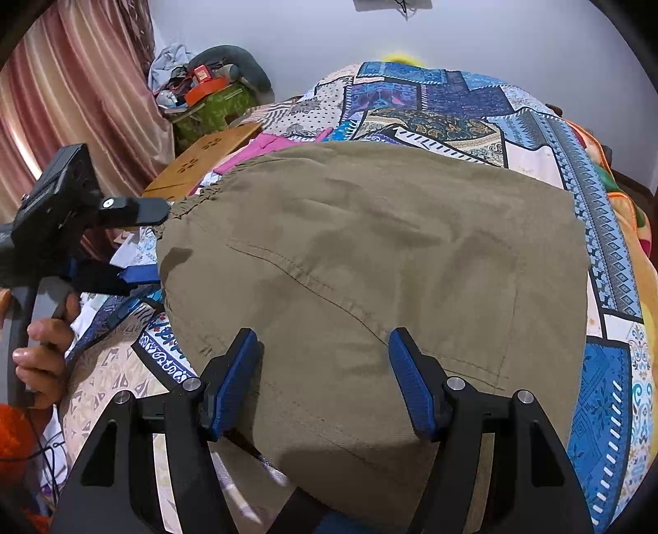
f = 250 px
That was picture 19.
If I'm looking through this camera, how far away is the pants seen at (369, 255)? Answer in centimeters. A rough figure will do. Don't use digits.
Fifteen centimetres
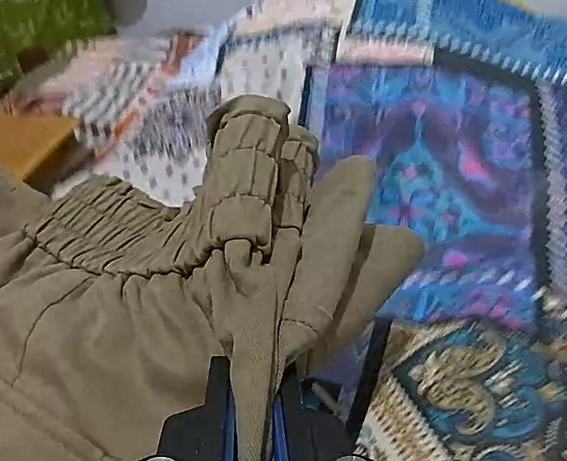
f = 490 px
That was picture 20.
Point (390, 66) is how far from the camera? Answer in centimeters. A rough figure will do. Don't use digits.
Forty centimetres
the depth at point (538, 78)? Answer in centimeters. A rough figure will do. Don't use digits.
Thirty-eight centimetres
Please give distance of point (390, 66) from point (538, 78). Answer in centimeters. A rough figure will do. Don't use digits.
Fourteen centimetres
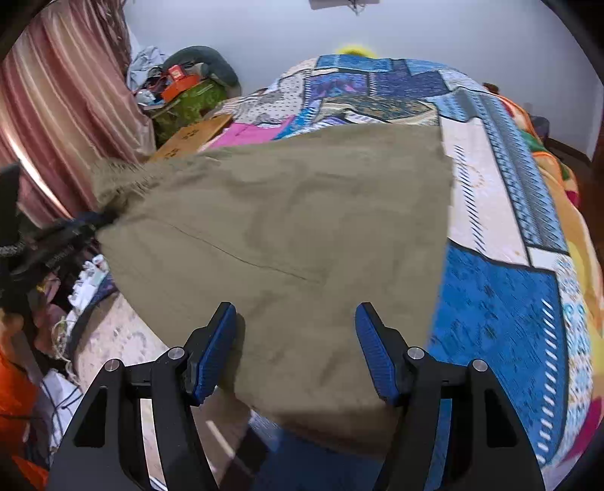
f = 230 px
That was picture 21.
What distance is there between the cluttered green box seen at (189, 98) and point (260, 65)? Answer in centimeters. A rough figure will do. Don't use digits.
Fifty-five centimetres
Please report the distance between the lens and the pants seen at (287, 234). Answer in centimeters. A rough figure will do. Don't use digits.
Sixteen centimetres
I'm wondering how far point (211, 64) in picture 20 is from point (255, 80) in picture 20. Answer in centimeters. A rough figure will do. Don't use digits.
Seven centimetres
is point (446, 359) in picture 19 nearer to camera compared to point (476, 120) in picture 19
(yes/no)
Yes
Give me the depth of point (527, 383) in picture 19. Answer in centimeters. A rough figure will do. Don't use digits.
Nine centimetres
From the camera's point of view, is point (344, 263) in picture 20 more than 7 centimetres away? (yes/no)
Yes
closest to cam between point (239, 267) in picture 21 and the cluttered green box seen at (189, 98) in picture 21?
Point (239, 267) in picture 21
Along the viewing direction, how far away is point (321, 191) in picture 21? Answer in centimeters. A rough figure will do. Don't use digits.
Nineteen centimetres
